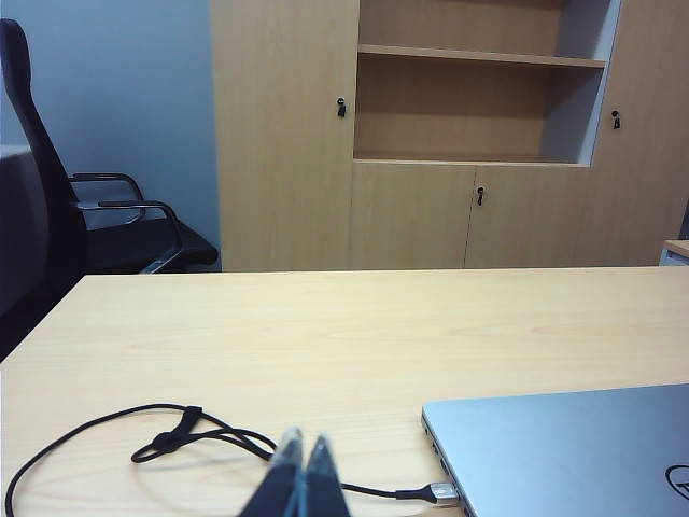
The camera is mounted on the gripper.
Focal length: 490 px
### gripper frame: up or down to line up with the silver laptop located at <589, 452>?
Move down.

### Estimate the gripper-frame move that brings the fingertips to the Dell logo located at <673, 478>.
Move 8.9 in right, 8.5 in down and 6.2 in forward.

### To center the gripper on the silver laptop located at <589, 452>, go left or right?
Should be right.

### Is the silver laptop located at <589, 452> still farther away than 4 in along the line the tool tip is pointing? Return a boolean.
true

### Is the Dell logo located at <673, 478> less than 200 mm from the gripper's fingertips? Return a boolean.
false

